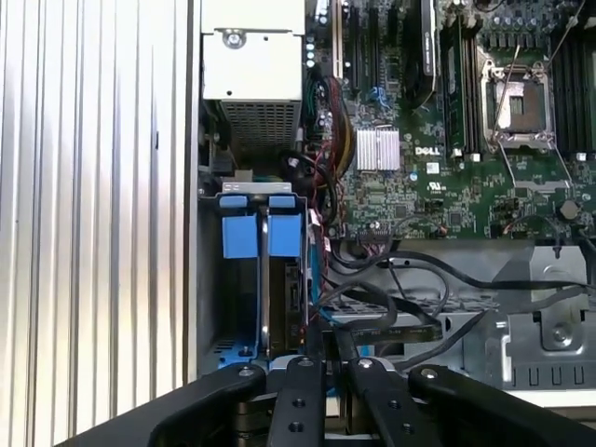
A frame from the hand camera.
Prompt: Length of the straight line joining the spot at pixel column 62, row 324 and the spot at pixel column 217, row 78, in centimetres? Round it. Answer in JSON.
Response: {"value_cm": 30}

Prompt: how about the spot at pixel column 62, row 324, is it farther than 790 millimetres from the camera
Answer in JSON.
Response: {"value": false}

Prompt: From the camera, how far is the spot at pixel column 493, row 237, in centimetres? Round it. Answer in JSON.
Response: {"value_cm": 38}

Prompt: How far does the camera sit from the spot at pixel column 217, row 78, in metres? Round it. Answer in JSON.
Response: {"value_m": 0.23}

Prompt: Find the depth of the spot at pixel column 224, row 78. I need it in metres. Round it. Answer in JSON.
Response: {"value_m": 0.23}

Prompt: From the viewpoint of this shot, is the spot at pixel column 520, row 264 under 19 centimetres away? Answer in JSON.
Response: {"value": false}

